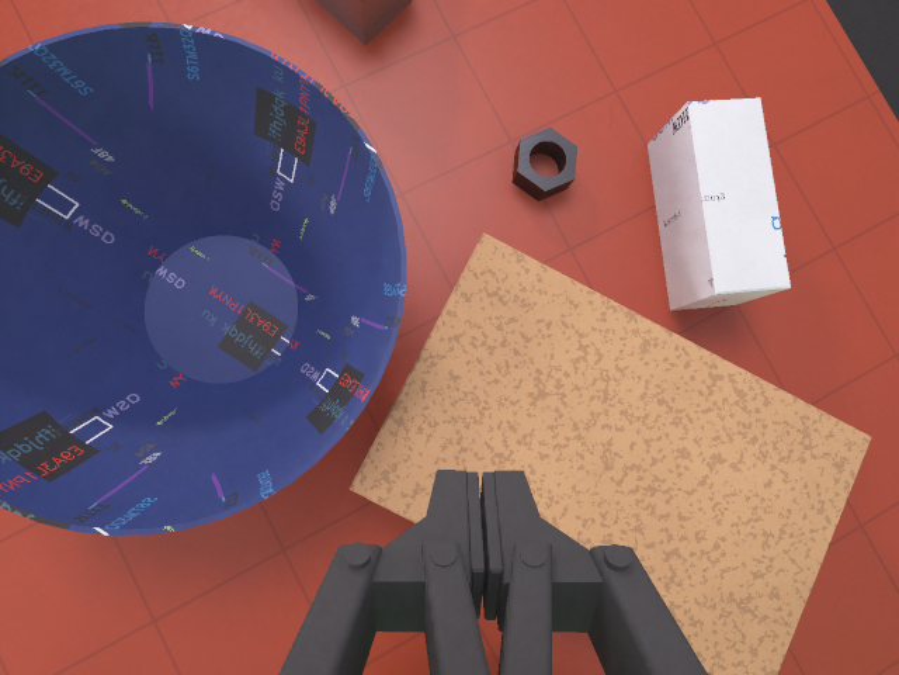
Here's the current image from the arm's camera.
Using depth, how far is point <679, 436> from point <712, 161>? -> approx. 4.3 in
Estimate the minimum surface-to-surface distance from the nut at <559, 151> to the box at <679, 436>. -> approx. 1.5 in
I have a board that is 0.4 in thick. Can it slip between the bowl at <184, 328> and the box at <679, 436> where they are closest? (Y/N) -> Y
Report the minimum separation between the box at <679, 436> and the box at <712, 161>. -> approx. 0.8 in
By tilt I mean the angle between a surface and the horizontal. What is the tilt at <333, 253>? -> approx. 56 degrees
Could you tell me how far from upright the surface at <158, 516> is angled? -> approx. 14 degrees
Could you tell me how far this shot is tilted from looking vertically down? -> approx. 8 degrees
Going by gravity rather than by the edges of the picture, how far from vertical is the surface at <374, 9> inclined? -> approx. 0 degrees
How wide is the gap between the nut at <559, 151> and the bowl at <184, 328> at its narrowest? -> approx. 3.2 in
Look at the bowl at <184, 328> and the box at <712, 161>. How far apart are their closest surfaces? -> approx. 4.9 in
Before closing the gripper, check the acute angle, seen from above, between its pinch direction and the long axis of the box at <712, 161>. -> approx. 84 degrees
